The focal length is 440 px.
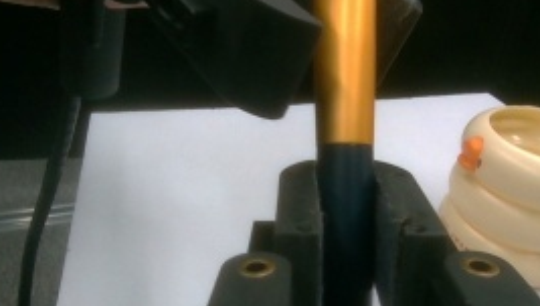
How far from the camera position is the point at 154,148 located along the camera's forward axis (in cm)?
41.3

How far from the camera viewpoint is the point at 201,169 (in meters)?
0.390

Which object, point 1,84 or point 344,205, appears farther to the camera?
point 1,84

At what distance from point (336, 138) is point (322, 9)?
1.01 inches

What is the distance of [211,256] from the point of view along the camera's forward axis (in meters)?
0.304

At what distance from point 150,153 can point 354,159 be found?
0.348 metres

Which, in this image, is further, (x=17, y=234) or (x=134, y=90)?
(x=17, y=234)

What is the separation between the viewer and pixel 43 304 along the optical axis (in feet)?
3.214

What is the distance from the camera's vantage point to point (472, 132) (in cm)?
28.0

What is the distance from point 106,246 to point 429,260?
282 millimetres

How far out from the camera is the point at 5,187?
138.5 cm

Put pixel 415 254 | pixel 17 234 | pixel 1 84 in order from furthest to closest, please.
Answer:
1. pixel 17 234
2. pixel 1 84
3. pixel 415 254

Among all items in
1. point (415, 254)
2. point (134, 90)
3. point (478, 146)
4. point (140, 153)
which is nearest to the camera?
point (415, 254)

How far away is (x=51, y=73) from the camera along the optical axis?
3.781ft

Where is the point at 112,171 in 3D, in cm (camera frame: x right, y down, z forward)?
(-13.2, 1.6, 38.1)

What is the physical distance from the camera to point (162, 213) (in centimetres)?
33.8

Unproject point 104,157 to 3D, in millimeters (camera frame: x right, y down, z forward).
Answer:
(-145, 4, 398)

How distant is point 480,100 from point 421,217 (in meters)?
0.547

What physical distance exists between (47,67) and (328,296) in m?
1.219

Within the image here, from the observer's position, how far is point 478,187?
10.89 inches

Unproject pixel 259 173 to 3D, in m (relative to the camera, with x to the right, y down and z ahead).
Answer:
(-0.008, 0.018, 0.388)

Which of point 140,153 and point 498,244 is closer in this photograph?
point 498,244
